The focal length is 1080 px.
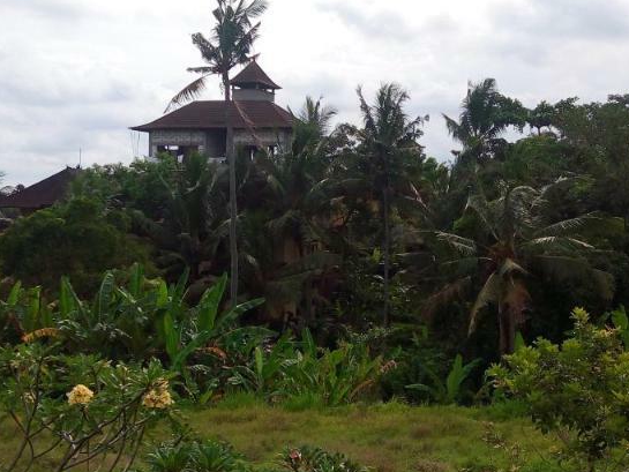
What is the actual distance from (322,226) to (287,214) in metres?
1.37

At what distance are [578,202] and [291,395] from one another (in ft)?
28.9

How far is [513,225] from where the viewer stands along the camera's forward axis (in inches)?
694

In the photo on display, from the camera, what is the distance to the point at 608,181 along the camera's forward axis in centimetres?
1995

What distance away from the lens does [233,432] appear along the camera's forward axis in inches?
452

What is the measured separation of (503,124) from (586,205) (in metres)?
15.5

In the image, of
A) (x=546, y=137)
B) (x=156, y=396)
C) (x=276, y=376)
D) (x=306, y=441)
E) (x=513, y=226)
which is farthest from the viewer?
(x=546, y=137)

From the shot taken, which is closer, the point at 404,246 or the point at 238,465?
the point at 238,465

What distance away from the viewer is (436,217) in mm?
21593

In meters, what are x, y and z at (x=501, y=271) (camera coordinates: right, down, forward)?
(2.99, 0.57, 17.25)

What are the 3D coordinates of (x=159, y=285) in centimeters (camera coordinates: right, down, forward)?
(-200, 64, 1410)

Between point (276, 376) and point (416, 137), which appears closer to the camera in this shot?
point (276, 376)

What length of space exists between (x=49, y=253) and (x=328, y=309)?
8.09 meters

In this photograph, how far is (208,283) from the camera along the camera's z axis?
81.0ft

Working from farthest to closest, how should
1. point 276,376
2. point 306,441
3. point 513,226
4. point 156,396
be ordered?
point 513,226, point 276,376, point 306,441, point 156,396

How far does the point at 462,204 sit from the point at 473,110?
12778 millimetres

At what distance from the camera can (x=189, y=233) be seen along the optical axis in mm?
25680

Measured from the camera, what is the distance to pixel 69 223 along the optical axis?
69.5 ft

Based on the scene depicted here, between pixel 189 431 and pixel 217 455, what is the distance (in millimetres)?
449

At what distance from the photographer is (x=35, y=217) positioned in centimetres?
2161

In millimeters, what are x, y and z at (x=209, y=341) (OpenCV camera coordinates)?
(-1380, 1383, 14296)

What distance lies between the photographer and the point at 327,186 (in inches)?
976

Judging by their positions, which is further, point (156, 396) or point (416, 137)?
point (416, 137)
